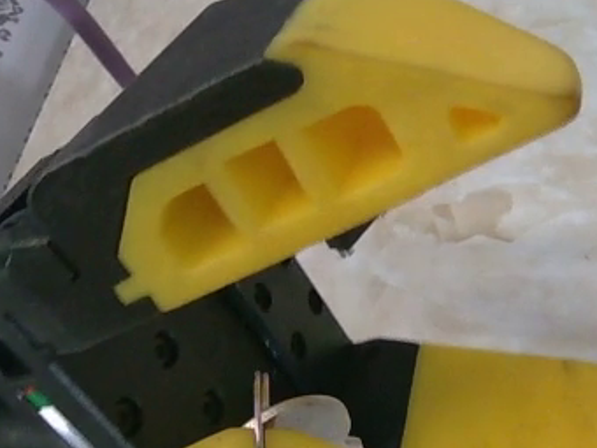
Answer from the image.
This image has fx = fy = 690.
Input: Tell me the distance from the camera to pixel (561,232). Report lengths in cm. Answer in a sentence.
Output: The distance from the camera to pixel (561,232) comes out to 29.7 cm.
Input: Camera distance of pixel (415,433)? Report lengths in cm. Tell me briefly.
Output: The photo places pixel (415,433) at a depth of 14.5 cm.
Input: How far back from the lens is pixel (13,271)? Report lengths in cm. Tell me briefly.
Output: The camera depth at pixel (13,271) is 9.1 cm.
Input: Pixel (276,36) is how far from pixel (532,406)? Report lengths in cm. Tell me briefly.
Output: Between pixel (532,406) and pixel (276,36), the distance is 9.1 cm.
